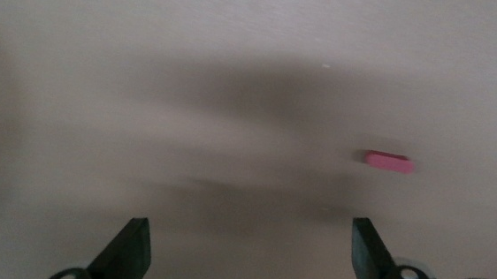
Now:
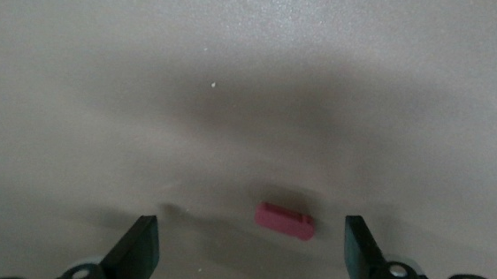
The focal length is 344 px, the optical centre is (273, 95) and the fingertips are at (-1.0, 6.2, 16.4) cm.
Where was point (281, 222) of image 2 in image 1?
[388, 163]
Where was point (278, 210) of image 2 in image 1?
[383, 155]
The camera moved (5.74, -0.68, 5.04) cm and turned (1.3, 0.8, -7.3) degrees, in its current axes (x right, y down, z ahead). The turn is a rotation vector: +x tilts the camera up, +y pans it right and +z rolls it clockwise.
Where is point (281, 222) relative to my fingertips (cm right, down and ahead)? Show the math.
Match in image 1: (388, 163)
Lens distortion: small
Without the rotation = (388, 163) rotated by (-1.3, -0.8, 7.3) degrees = (373, 185)
Disparity in x = 373 - 281 = 92 px
Pixels from centre = 373 - 273 = 100 px
Depth = (focal length · move right - pixels from centre · move ahead) / disparity = (344 · 5.74 - 100 · 5.04) / 92 = (1974.56 - 504) / 92 = 1470.56 / 92 = 16.0 cm
Right of the camera = (x - centre x) · depth / focal length = (281 - 273) · 16.0 / 344 = 0.4 cm
Down from the camera = (y - centre y) · depth / focal length = (222 - 95) · 16.0 / 344 = 5.9 cm
Offset = (right, down, depth) - fingertips = (0.4, 5.9, 16.0) - (-1.0, 6.2, 16.4) = (1.4, -0.3, -0.4) cm
Between the fingers? yes
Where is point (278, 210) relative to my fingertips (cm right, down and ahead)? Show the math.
Match in image 1: (383, 155)
Lens distortion: small
Without the rotation = (383, 155) rotated by (-1.3, -0.8, 7.3) degrees = (369, 176)
Disparity in x = 369 - 278 = 91 px
Pixels from centre = 369 - 273 = 96 px
Depth = (focal length · move right - pixels from centre · move ahead) / disparity = (344 · 5.74 - 96 · 5.04) / 91 = (1974.56 - 483.84) / 91 = 1490.72 / 91 = 16.4 cm
Right of the camera = (x - centre x) · depth / focal length = (278 - 273) · 16.4 / 344 = 0.2 cm
Down from the camera = (y - centre y) · depth / focal length = (210 - 95) · 16.4 / 344 = 5.5 cm
Offset = (right, down, depth) - fingertips = (0.2, 5.5, 16.4) - (-1.0, 6.2, 16.4) = (1.2, -0.7, 0.0) cm
Between the fingers? yes
